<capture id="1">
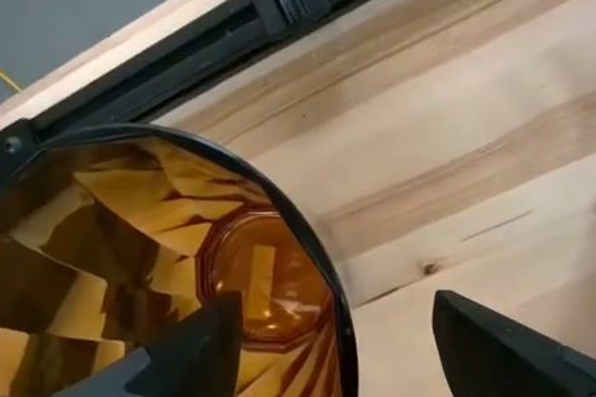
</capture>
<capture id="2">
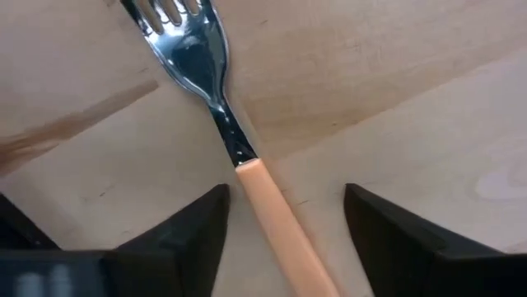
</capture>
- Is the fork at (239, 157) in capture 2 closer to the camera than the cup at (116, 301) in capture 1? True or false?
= True
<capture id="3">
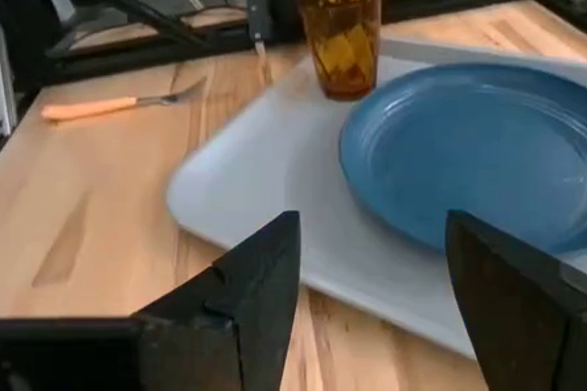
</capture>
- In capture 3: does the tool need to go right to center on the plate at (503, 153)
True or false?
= True
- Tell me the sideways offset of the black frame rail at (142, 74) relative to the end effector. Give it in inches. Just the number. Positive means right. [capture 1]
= -3.1
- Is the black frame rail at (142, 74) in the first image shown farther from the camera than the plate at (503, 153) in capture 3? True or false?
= False
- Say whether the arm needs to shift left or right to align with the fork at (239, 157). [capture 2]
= left
